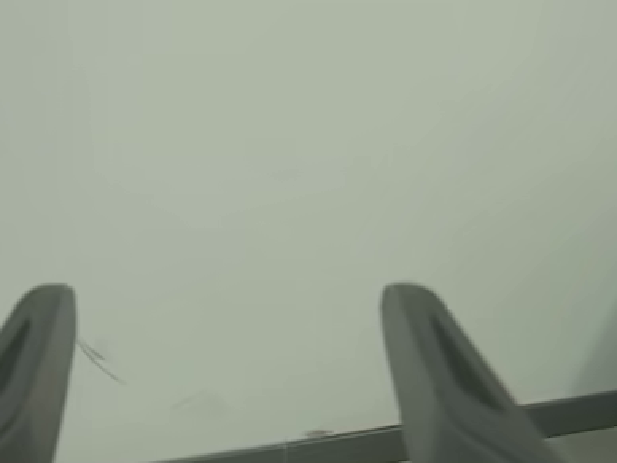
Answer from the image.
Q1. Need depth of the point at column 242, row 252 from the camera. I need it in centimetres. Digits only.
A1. 62.5

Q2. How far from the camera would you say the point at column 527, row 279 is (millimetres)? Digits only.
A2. 710

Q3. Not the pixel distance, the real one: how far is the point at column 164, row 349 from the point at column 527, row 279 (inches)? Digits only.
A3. 12.7

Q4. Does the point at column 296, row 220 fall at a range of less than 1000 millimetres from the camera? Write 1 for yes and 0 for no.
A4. 1

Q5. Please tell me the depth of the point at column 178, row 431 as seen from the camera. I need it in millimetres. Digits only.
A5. 707

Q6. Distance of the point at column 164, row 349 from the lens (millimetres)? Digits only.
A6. 656

